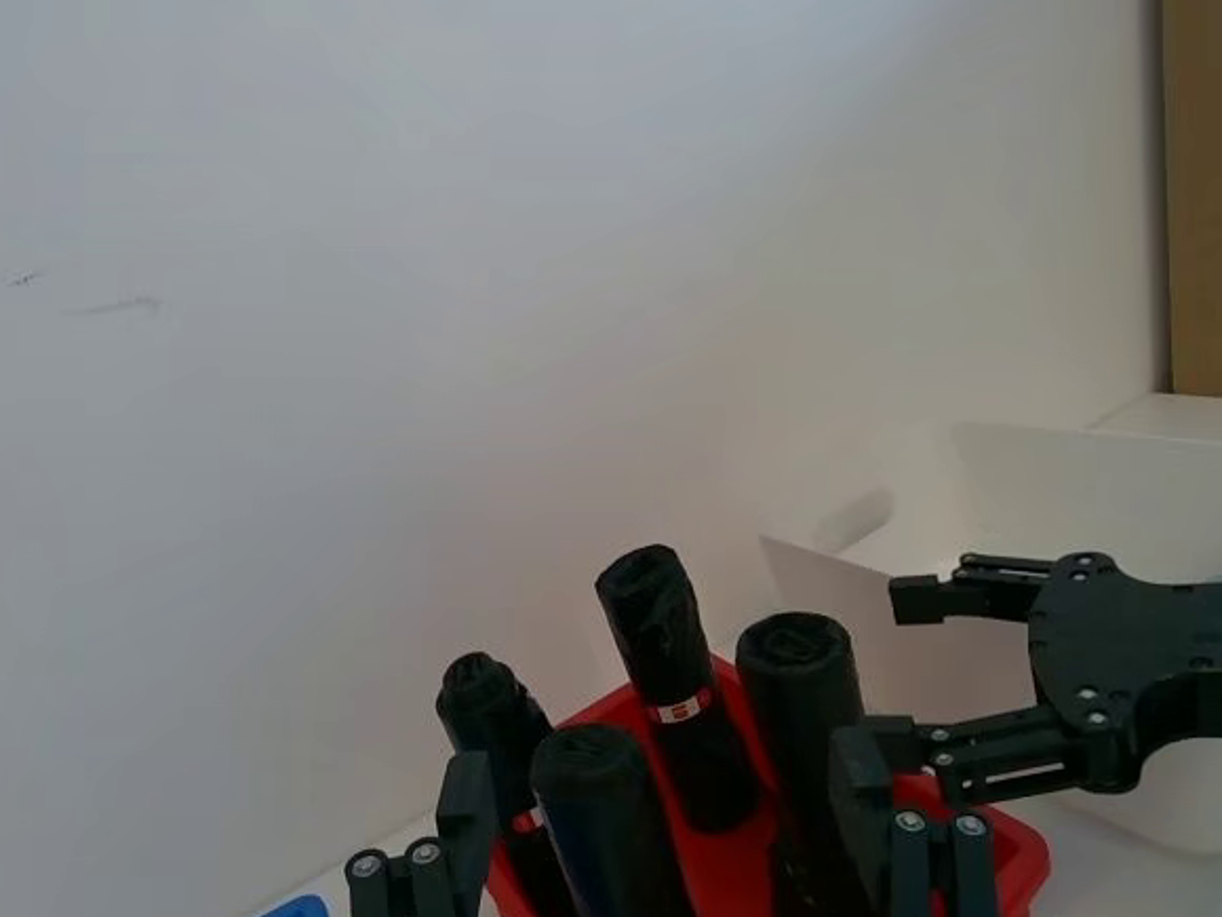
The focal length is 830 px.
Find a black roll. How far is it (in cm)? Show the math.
Position in the image: (593, 781)
Edges: (558, 857), (665, 818)
Size in pixels = sqrt((665 - 558)^2 + (857 - 818)^2) = 114 px
Real size ≈ 3.9 cm
Depth = focal length * real size / size in pixels = 830 * 3.9 / 114 = 28.4 cm
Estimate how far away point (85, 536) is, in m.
0.419
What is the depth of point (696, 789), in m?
0.431
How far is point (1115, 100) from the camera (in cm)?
74.4
